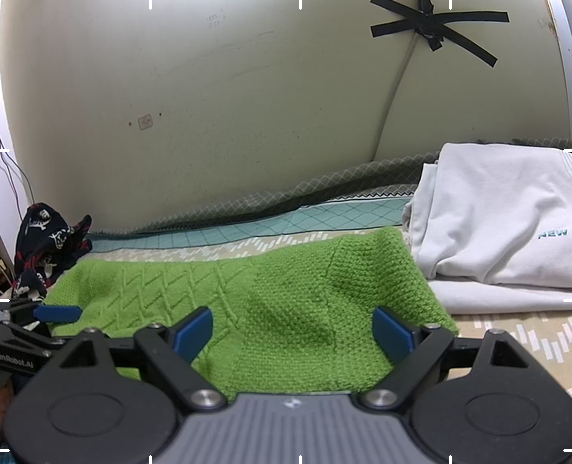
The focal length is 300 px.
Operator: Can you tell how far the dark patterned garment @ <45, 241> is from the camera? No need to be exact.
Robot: I'd say 15 inches.
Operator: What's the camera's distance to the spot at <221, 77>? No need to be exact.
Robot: Roughly 14 inches.
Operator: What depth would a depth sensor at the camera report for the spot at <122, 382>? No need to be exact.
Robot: Maybe 2 inches.
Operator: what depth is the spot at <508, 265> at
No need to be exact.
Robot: It's 6 inches away.
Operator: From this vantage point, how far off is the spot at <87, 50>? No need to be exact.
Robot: Estimated at 15 inches.
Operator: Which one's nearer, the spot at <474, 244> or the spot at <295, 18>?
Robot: That's the spot at <474, 244>.
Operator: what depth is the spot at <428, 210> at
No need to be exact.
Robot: It's about 8 inches away.
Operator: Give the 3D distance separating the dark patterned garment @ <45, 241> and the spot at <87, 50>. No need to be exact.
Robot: It comes to 14 inches.
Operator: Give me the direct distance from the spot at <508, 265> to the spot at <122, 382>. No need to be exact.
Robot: About 8 inches.
